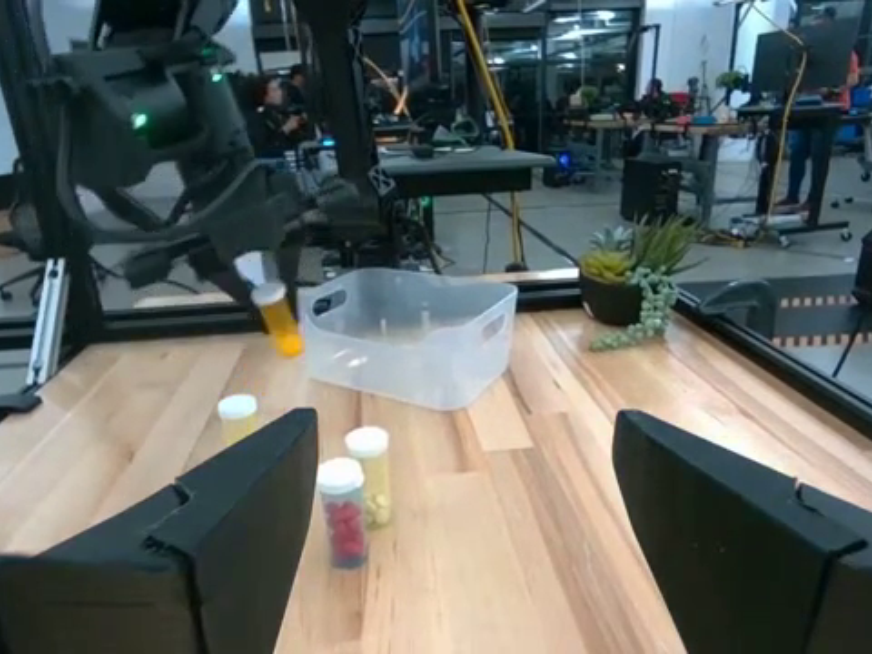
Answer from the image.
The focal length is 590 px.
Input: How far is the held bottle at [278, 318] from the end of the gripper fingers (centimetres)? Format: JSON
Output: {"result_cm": 39.2}
